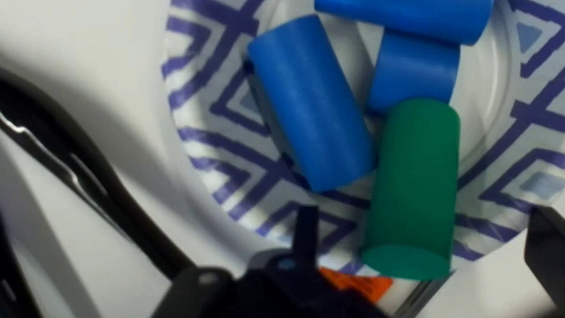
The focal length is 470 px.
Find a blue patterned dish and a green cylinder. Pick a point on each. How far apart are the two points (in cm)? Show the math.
Blue patterned dish: at (560, 66), depth ≈ 16.4 cm
Green cylinder: at (413, 194), depth ≈ 15.3 cm
Difference in the image plane ≈ 7.0 cm
Depth difference = 16.4 - 15.3 = 1.1 cm
Distance = √(difference in the image plane² + depth difference²) = √(7.0² + 1.1²) = 7.1 cm
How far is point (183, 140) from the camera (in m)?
0.164
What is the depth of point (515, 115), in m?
0.179
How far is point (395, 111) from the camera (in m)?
0.169
